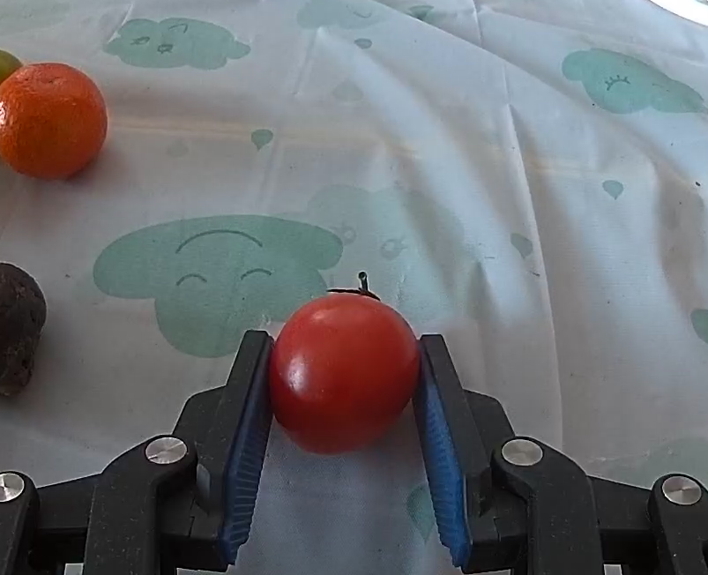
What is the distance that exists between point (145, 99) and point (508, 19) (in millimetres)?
163

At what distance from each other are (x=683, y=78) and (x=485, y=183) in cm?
13.6

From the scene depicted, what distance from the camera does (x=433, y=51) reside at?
0.200 meters

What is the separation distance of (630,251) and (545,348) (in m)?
0.047

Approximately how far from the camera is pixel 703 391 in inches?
5.02

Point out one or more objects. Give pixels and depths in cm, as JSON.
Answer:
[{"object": "cloud-print cloth", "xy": [604, 158], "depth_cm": 17.2}, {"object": "red tomato", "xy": [344, 376], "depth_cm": 10.2}]

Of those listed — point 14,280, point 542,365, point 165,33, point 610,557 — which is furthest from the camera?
point 165,33

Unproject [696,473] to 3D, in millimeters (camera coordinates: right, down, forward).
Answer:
(88, 52, 116)

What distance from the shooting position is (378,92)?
186 mm

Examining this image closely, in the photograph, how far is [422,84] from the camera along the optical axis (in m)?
0.189

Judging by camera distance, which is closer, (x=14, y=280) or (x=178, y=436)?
(x=178, y=436)

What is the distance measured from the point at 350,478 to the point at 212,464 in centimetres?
4.6

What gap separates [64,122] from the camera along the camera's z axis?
0.142m

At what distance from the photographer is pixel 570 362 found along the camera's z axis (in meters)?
0.133

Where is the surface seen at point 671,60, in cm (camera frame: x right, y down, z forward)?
(15.6, -10.4, 21.4)

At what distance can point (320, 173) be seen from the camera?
0.165m

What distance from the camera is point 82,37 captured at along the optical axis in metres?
0.205

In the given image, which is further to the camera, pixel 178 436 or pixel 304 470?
pixel 304 470
